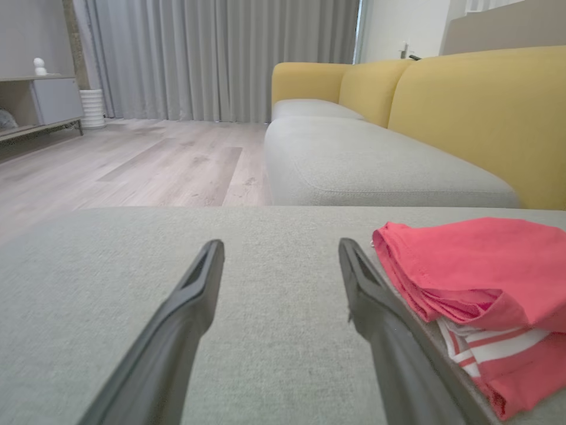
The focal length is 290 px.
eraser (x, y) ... No eraser in this image
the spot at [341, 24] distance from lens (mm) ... 3189
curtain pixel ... [220, 54]
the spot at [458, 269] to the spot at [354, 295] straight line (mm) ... 187
